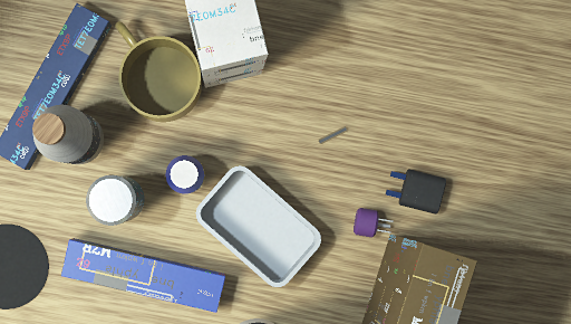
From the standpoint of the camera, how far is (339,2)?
1344 mm

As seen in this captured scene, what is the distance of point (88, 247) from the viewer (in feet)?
4.203

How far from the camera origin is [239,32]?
1.132 metres

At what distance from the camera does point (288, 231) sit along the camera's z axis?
1.332 m

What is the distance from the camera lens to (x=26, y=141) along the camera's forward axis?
1.284 metres

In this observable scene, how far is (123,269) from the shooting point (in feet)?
4.208

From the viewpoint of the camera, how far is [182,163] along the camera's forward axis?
1.241 m

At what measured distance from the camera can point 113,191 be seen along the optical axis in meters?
1.191

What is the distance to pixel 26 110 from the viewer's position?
1.285 meters
